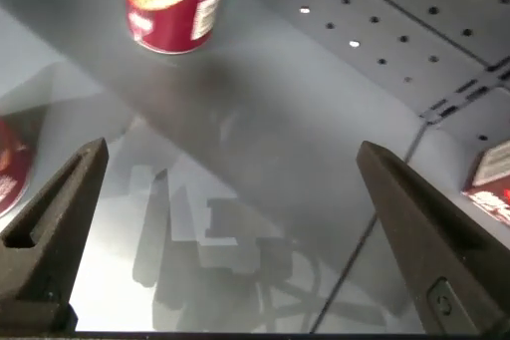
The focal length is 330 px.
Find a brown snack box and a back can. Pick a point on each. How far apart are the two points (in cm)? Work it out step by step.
Brown snack box: at (502, 180), depth ≈ 22.4 cm
Back can: at (173, 16), depth ≈ 22.8 cm
Offset across the image ≈ 25.5 cm
Depth offset = 22.8 − 22.4 = 0.4 cm
Straight-line distance = √(offset across the image² + depth offset²) = √(25.5² + 0.4²) = 25.5 cm
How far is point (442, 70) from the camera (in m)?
0.25
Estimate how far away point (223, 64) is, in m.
0.27
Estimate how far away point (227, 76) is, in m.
0.26
